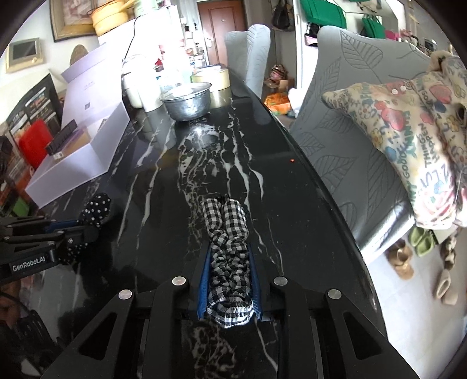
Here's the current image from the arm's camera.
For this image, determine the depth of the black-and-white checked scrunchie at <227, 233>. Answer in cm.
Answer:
11.9 centimeters
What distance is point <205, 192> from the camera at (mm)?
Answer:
178 millimeters
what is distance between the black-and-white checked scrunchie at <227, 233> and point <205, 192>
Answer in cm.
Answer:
6.9 centimeters
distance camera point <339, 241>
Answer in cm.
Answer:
12.6 centimeters
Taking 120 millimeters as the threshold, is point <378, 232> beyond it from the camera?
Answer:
Yep
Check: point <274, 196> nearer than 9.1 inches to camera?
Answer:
Yep
